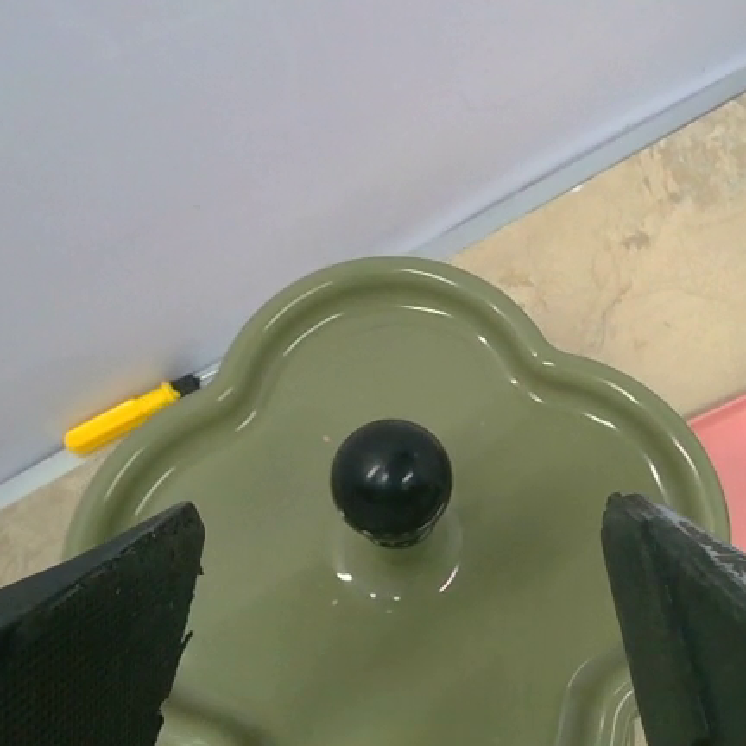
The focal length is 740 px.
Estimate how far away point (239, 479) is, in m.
0.245
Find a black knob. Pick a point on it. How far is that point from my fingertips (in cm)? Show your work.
Where the fingertips would meet: pixel (414, 511), depth ~ 14.8 cm
Black knob: pixel (392, 475), depth ~ 17.1 cm
Ahead = object depth - fingertip depth = 17.1 - 14.8 = 2.3 cm
Right of the fingertips ~ -0.6 cm
Down from the fingertips ~ -0.4 cm
Total distance = sqrt(ahead**2 + right**2 + down**2) = sqrt(2.3**2 + (-0.6)**2 + (-0.4)**2) = 2.4 cm
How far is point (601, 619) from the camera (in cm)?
22.7
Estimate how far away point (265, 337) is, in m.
0.257
